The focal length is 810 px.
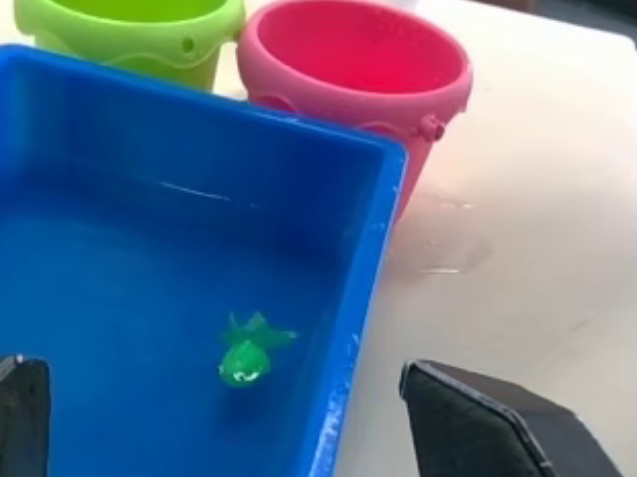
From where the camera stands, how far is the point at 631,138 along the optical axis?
24.07 inches

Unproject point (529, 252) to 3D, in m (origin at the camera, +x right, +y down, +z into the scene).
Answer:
(0.114, 0.009, 0.466)

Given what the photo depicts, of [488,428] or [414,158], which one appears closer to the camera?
[488,428]

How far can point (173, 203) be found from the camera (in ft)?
1.25

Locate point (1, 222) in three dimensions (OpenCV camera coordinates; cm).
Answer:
(-15.0, -0.9, 36.9)

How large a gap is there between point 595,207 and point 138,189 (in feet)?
0.94

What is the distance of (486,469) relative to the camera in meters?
0.08

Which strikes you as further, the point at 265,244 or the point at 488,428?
the point at 265,244

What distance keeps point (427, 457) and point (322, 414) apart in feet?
0.43

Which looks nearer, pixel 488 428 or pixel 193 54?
pixel 488 428

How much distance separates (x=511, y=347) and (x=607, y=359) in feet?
0.16

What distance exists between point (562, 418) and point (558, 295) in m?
0.38

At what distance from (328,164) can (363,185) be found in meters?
0.02

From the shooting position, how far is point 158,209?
15.10 inches

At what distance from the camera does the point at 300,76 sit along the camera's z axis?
371 mm

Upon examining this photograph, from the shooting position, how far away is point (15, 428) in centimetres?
7.2

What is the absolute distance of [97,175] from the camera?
0.38 m

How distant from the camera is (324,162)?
0.36 m

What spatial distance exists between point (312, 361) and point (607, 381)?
0.15 meters

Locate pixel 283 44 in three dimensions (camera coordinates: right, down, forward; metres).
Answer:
(-0.019, -0.101, 0.438)

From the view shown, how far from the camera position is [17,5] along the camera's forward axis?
391mm
